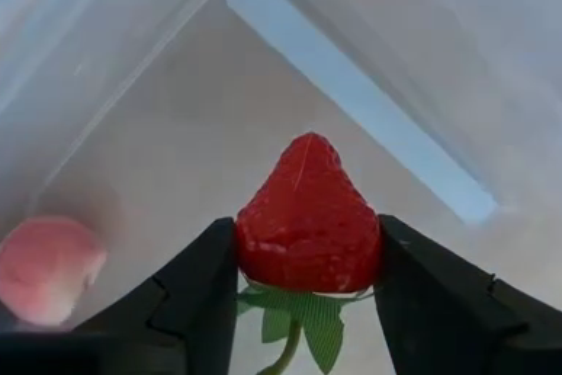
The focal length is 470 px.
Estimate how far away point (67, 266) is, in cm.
12.2
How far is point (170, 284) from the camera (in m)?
0.071
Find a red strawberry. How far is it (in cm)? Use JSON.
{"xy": [308, 236], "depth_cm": 9.1}
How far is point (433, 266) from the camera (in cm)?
7.7
